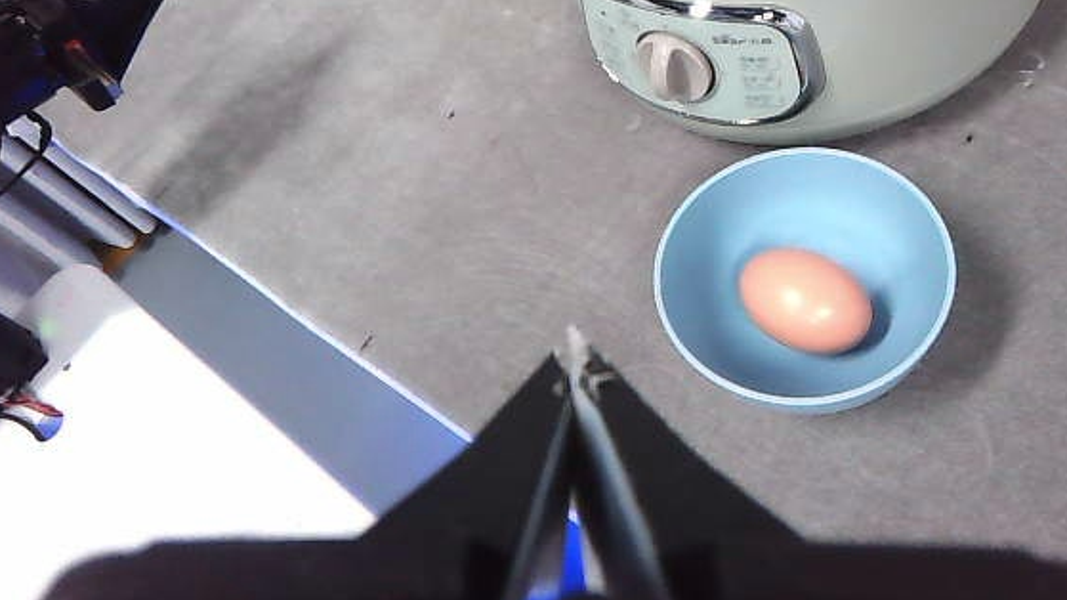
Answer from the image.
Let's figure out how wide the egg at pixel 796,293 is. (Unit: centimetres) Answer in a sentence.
I'd say 4.1 centimeters.

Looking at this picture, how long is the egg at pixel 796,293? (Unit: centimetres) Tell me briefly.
5.8 centimeters or so.

